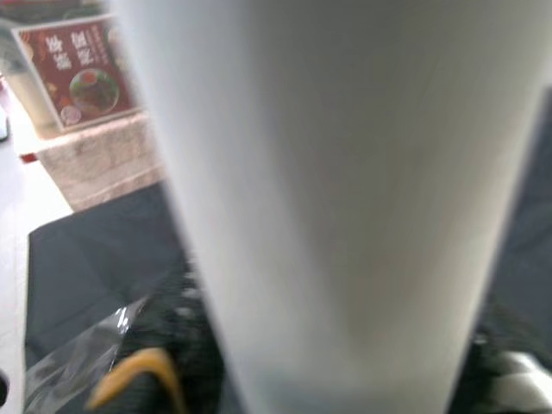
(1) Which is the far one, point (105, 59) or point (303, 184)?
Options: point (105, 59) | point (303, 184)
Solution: point (105, 59)
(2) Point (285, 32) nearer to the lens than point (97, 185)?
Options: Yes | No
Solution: Yes
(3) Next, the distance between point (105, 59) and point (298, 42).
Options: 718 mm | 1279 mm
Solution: 718 mm
